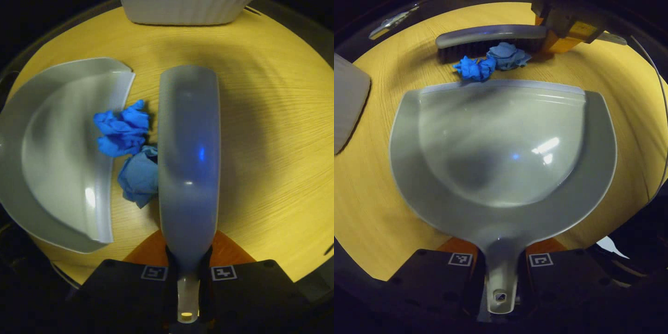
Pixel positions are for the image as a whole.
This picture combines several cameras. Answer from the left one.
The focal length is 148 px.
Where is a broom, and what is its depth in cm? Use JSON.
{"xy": [188, 152], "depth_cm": 7.2}
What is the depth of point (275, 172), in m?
0.13
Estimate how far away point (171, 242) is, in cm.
8.4
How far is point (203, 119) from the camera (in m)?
0.07
